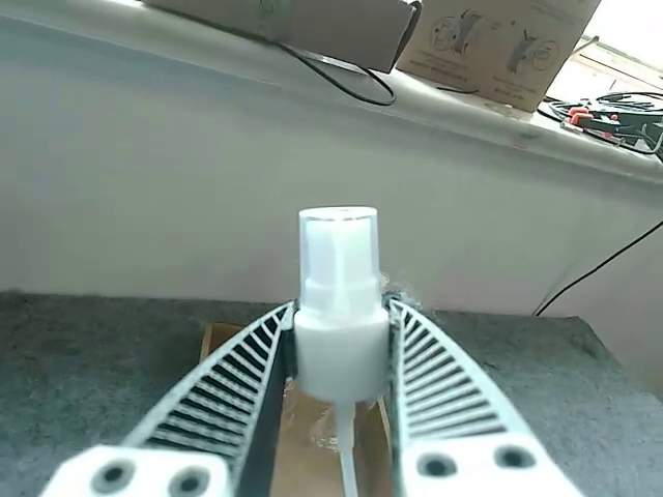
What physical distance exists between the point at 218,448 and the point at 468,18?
1.468ft

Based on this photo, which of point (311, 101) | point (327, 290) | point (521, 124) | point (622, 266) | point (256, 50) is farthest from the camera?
point (622, 266)

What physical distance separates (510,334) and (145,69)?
539mm

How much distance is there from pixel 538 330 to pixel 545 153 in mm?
290

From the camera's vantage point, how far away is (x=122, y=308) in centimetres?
46.1

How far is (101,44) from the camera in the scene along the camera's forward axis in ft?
1.082

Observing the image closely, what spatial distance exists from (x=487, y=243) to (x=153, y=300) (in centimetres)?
39.5

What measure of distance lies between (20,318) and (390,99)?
1.215ft

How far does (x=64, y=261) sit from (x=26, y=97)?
0.495 ft

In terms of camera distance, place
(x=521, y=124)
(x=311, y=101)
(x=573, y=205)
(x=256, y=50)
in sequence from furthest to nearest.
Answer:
(x=573, y=205)
(x=521, y=124)
(x=311, y=101)
(x=256, y=50)

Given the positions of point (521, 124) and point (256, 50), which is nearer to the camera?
point (256, 50)

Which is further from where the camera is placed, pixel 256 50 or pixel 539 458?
pixel 256 50

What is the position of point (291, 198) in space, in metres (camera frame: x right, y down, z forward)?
(-0.038, -0.050, 0.462)

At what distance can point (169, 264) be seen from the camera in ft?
1.520

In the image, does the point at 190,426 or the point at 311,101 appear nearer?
the point at 190,426

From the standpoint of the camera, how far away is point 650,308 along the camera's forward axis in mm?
802

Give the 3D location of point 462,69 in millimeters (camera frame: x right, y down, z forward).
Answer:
(129, -175, 458)

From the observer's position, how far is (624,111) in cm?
57.1

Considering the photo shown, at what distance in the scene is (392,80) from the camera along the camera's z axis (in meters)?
0.390

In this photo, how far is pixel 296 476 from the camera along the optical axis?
36.2 cm

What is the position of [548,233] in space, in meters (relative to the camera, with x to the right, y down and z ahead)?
(0.283, -0.020, 0.608)

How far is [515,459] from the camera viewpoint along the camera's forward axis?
0.076m

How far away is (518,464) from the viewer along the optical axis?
2.96 inches
